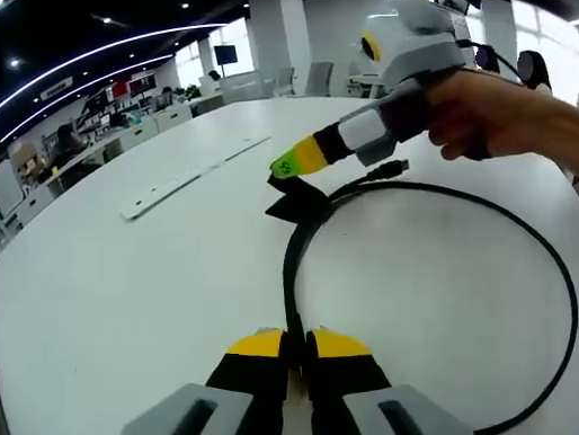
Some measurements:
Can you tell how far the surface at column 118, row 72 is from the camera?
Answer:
The surface at column 118, row 72 sits about 14.3 feet away.
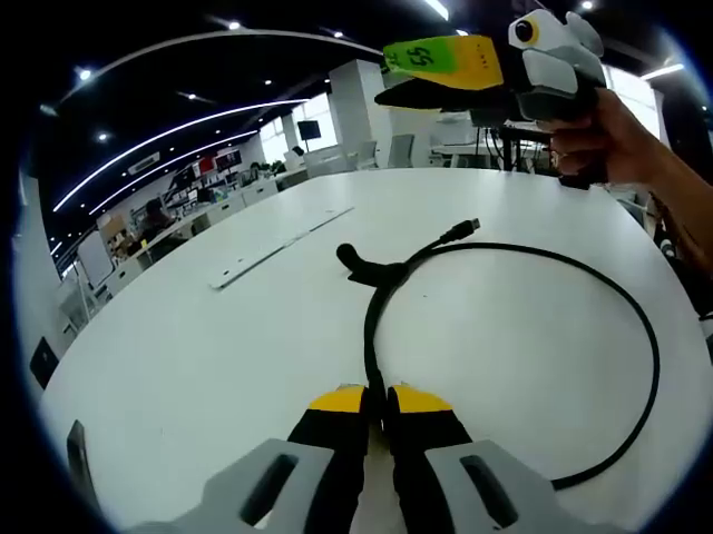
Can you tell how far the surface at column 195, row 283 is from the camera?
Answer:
The surface at column 195, row 283 sits about 1.0 feet away.
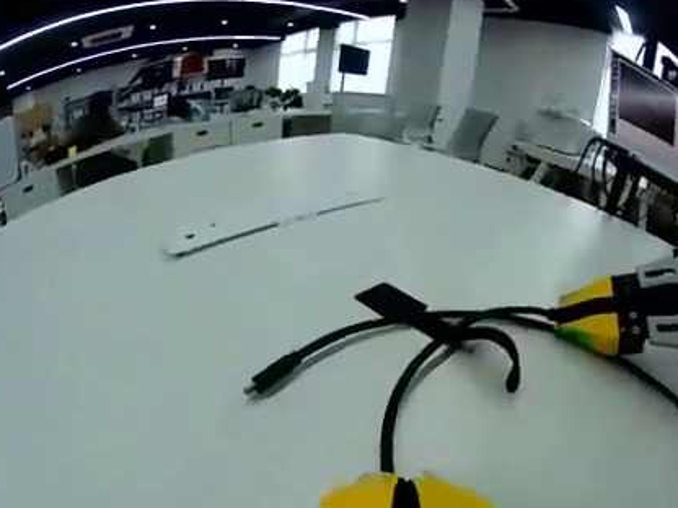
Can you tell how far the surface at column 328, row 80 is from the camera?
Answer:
The surface at column 328, row 80 sits about 19.1 feet away.
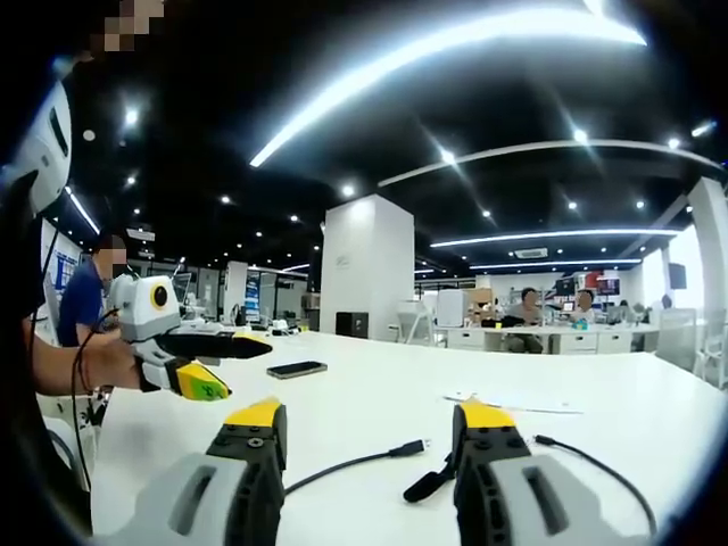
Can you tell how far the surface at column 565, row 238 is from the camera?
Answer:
The surface at column 565, row 238 sits about 13.2 feet away.
